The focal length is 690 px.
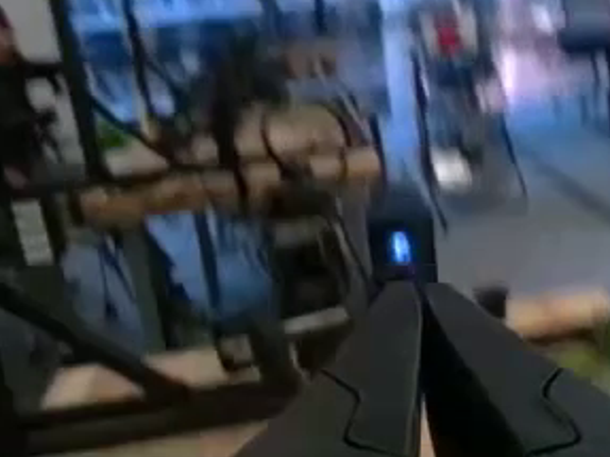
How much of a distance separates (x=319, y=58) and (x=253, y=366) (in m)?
2.84

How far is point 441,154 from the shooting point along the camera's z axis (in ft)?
11.55

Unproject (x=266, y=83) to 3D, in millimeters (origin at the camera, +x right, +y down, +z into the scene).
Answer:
(-108, -428, 2047)

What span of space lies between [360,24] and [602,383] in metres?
3.09

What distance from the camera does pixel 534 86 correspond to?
12.304ft

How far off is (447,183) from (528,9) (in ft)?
3.54

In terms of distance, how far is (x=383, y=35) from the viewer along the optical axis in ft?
11.60

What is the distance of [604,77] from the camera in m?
3.76

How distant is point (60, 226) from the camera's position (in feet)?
5.98

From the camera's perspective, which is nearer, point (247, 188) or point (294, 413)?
point (294, 413)

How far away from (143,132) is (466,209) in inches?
82.84

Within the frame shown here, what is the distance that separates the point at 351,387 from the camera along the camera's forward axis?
0.07 metres

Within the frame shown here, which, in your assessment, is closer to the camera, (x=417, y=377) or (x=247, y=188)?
(x=417, y=377)

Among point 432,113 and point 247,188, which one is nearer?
point 247,188

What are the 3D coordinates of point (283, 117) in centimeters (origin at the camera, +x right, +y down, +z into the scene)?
(-5.5, -31.4, 196.1)

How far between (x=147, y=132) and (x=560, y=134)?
2.70 metres

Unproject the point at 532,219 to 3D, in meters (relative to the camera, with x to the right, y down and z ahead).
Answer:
(1.131, -0.044, 3.351)

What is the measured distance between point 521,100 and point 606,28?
62.6 cm

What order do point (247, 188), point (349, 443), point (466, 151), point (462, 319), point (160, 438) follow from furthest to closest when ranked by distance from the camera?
point (466, 151), point (247, 188), point (160, 438), point (462, 319), point (349, 443)

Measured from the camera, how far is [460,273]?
2939 millimetres

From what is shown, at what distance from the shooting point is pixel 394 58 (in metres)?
3.56

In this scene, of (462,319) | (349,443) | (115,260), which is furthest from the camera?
(115,260)

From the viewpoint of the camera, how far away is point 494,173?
3550 mm
